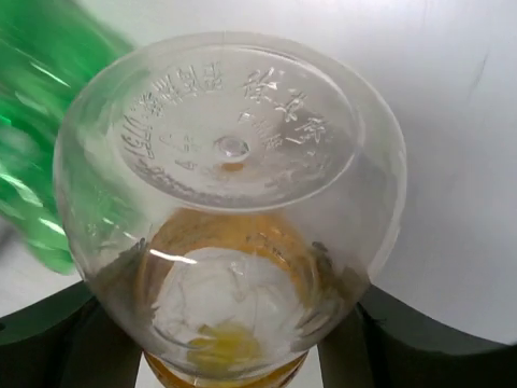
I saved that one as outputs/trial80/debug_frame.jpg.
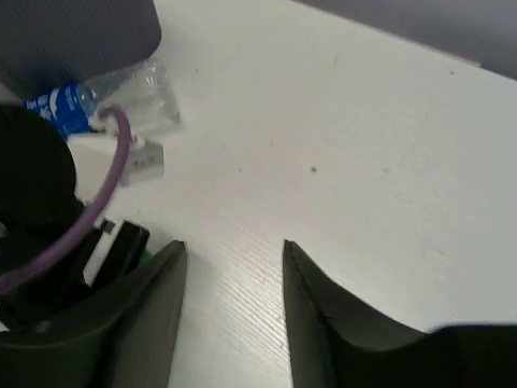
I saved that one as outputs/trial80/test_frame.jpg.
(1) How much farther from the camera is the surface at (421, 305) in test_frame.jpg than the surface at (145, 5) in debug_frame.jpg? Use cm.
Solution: 10.8 centimeters.
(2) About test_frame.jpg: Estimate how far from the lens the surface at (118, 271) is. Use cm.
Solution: About 27.6 centimeters.
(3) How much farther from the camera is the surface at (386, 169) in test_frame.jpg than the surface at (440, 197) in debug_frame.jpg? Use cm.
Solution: 18.6 centimeters.
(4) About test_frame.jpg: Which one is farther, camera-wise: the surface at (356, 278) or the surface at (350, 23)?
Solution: The surface at (350, 23).
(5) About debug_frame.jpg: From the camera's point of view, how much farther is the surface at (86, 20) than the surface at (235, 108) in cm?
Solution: About 14.2 centimeters.
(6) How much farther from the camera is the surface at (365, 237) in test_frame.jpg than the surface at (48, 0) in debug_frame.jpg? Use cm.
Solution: 16.7 centimeters.
